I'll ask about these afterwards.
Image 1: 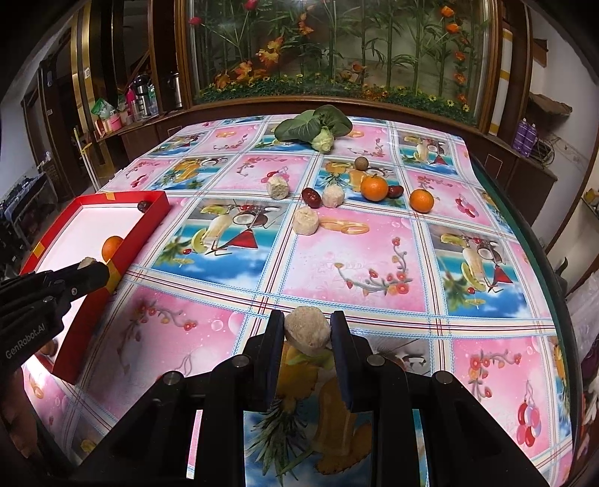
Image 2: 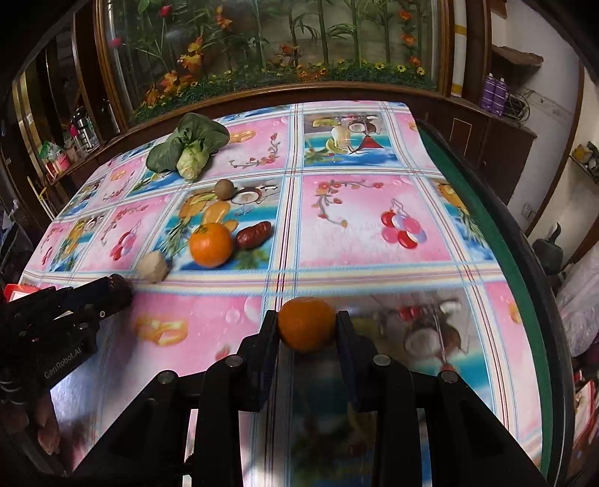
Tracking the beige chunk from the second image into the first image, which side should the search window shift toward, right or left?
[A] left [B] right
[B] right
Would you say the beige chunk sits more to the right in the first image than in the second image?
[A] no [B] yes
[B] yes
